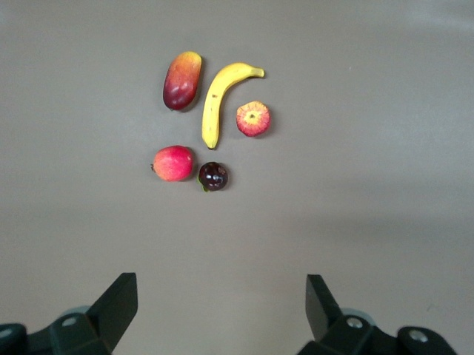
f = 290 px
With the gripper as reference, the plain red fruit at (172,166) sits to the left.
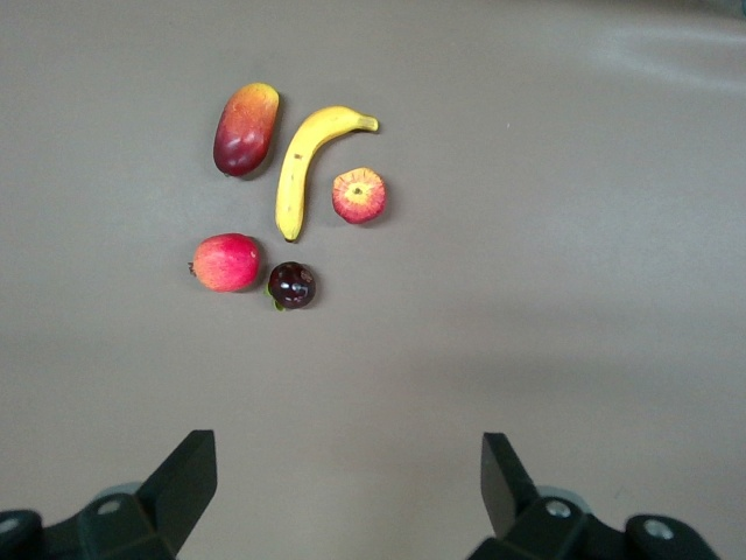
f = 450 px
With the gripper as reference, the plain red fruit at (226,259) sits to the left.
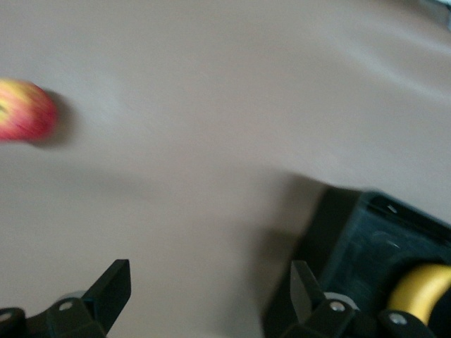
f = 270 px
With the gripper as reference, the banana at (418,290) sits to the right.
